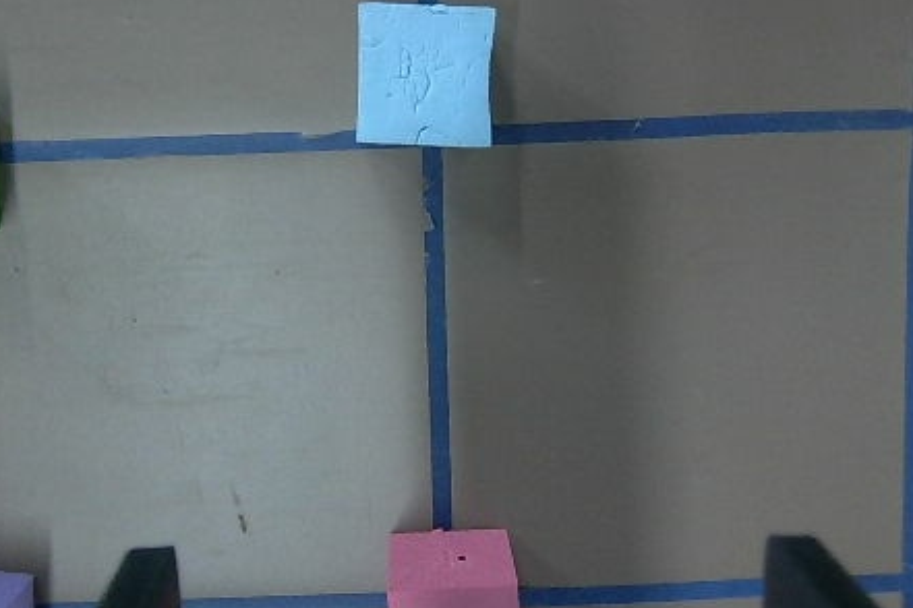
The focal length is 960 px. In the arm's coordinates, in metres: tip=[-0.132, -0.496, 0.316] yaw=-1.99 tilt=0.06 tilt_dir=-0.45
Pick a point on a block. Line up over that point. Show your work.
Block: at (423, 54)
Where the gripper would land: (420, 302)
Error right in the image ≈ 0.002 m
Error up in the image ≈ 0.115 m
Image right, in the arm's axes = (cos(yaw), sin(yaw)) = (cos(-1.99), sin(-1.99)) = (-0.407, -0.913)
Image up, in the arm's axes = (-sin(yaw), cos(yaw)) = (0.913, -0.407)
Move = error right · image right + error up · image up = 0.002 · (-0.407, -0.913) + 0.115 · (0.913, -0.407) = (0.104, -0.049) m
New position = tip + move = (-0.132, -0.496) + (0.104, -0.049) = (-0.028, -0.545) m
Distance to move = √(0.104² + (-0.049)²) = 0.115 m
Lined up before moving (within 0.02 m)? 0.115 ≥ 0.02, so no
